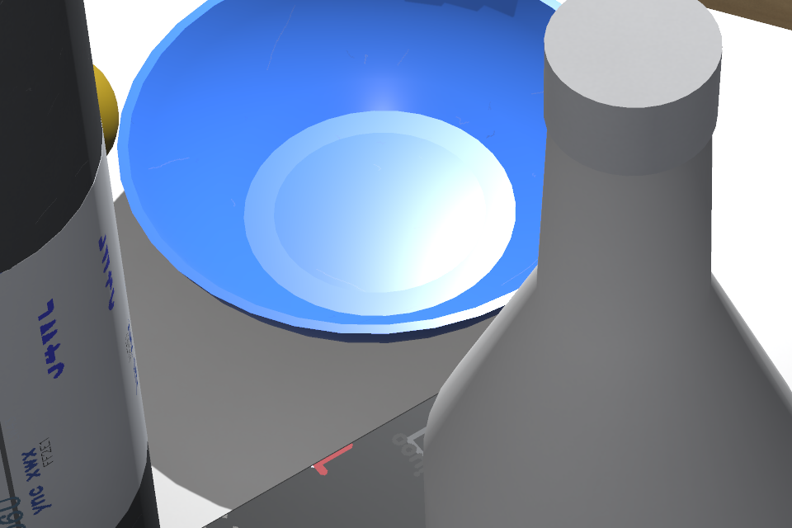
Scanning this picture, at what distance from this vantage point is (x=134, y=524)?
815 millimetres

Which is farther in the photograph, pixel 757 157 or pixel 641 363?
pixel 757 157

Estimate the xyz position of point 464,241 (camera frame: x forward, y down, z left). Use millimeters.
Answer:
(907, -6, -19)

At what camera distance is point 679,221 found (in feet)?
1.840

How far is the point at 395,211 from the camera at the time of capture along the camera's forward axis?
3.001 ft

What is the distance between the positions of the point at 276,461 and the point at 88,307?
136 millimetres

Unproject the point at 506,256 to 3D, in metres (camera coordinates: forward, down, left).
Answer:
(0.901, -0.002, -0.031)

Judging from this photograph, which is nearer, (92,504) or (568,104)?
(568,104)

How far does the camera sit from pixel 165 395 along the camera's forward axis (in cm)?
88.0

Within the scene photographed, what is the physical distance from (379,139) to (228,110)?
0.146 ft

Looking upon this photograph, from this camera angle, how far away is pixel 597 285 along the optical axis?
22.47 inches

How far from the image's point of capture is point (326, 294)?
2.939 feet

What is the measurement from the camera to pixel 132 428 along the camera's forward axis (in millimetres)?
794

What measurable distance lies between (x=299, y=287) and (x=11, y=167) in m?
0.220

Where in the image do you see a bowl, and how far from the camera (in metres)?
(345, 159), 0.928 metres

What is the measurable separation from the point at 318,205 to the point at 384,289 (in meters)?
0.036

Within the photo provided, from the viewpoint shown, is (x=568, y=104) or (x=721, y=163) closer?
(x=568, y=104)

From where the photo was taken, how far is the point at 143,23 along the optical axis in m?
0.971
